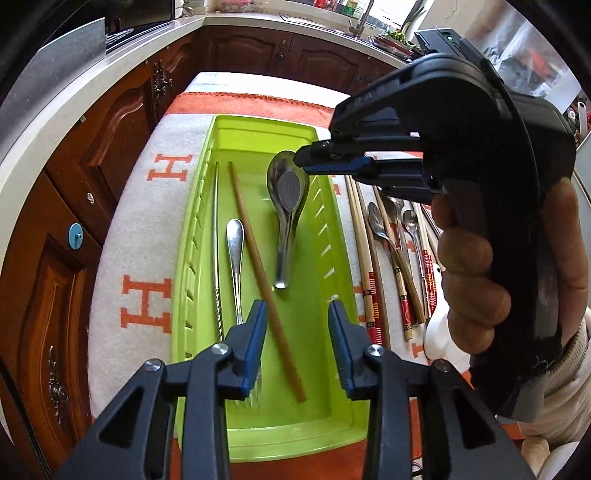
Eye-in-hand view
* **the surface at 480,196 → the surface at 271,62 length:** 37.4 inches
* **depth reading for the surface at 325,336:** 6.9 inches
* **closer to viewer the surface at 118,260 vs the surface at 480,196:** The surface at 480,196
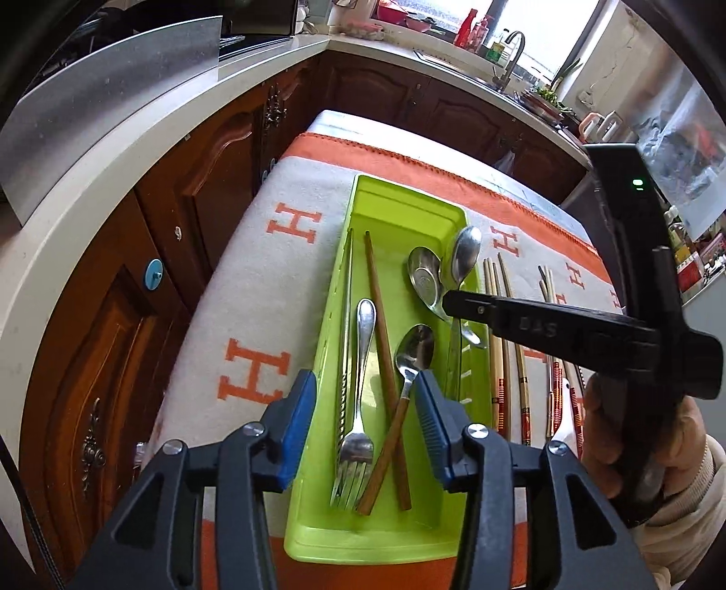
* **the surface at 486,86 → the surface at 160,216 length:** 46.2 inches
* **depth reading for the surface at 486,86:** 29.7 inches
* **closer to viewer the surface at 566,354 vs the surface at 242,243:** The surface at 566,354
